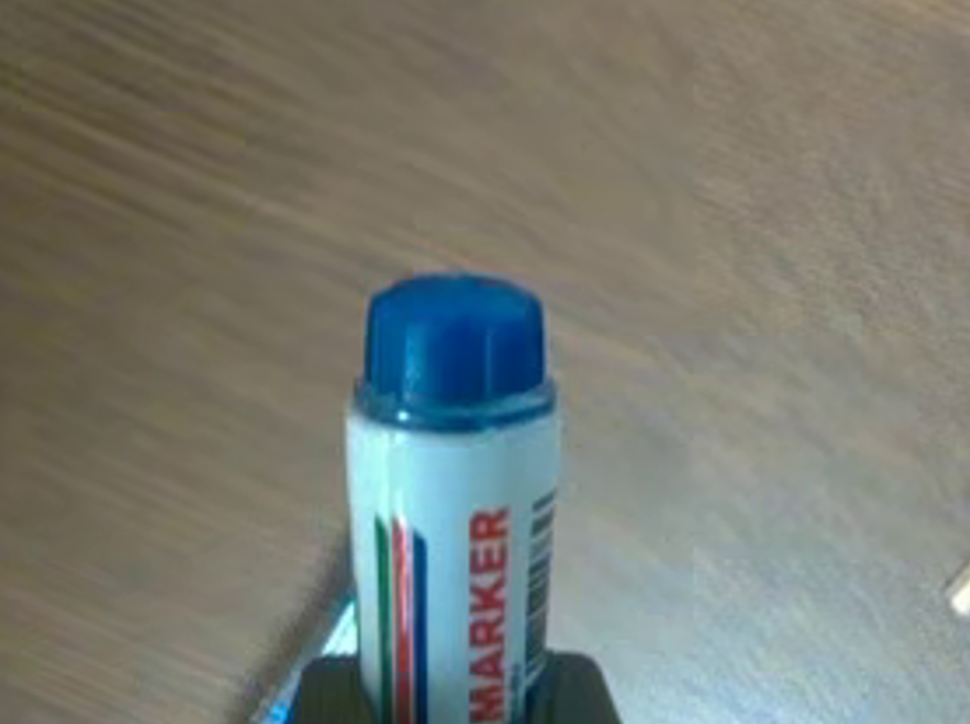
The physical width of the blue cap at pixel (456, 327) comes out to 1.2 centimeters.
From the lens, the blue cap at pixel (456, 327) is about 7.6 centimeters away.
